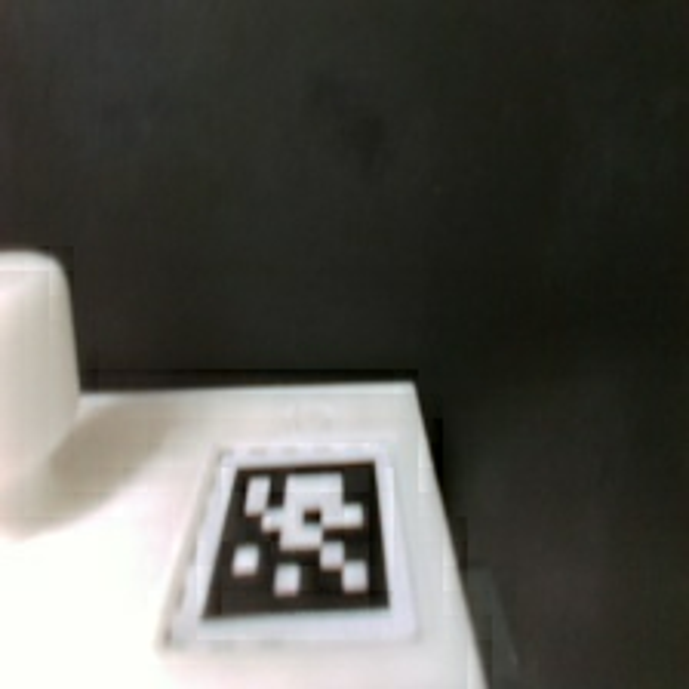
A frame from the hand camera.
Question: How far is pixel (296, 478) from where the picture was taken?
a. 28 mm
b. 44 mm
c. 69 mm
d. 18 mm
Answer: c

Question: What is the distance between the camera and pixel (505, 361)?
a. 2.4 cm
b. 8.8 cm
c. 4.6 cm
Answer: b

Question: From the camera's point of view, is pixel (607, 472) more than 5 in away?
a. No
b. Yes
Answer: a

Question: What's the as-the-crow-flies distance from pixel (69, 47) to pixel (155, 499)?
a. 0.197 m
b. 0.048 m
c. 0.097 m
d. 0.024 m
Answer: b

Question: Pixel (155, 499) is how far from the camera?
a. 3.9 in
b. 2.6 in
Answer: b

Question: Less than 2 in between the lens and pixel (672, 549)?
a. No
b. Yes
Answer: a

